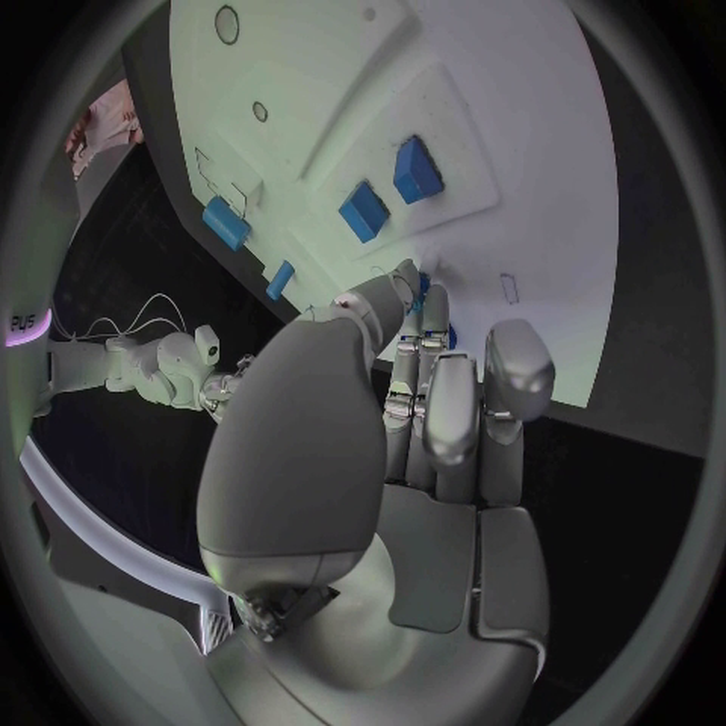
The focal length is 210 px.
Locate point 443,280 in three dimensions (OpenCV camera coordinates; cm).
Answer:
(5.4, -4.6, 13.0)

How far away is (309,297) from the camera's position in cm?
27.7

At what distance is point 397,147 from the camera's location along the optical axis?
70mm

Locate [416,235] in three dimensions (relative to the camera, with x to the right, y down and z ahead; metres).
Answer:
(0.031, -0.063, 0.113)

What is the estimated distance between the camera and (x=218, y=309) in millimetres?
766

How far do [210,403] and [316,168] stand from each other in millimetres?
337

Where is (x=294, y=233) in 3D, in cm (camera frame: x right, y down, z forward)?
(-7.3, -10.7, 18.6)

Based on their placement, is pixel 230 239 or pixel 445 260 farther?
pixel 230 239

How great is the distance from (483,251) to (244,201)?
18.9 cm

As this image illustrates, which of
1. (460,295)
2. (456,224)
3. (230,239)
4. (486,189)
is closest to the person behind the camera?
(486,189)

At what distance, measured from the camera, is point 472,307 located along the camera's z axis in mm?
133

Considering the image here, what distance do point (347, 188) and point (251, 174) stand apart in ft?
0.34

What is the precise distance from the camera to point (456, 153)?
61mm

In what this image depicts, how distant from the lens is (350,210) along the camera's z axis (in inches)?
3.70

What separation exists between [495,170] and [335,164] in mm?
89

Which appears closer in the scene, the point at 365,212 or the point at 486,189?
the point at 486,189

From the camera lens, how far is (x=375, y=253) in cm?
14.8

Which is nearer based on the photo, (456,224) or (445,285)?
(456,224)

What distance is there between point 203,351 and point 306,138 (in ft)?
1.07

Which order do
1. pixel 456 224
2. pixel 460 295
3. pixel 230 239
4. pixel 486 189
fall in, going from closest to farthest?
pixel 486 189 < pixel 456 224 < pixel 460 295 < pixel 230 239

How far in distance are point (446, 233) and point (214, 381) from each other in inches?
14.33

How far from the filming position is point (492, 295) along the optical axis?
0.371 feet

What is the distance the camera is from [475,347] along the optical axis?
0.16 meters
